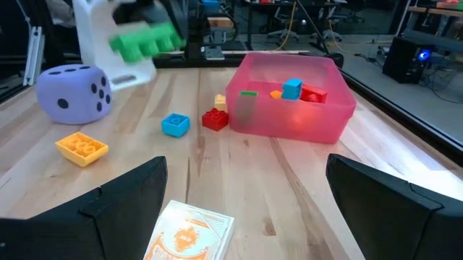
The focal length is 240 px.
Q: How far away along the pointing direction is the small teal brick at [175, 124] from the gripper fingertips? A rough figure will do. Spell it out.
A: Nine inches.
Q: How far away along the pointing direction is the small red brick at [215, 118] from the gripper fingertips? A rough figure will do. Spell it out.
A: Ten inches.
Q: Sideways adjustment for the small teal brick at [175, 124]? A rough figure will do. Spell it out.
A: Left four inches.
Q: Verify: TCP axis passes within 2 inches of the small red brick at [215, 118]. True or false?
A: False.
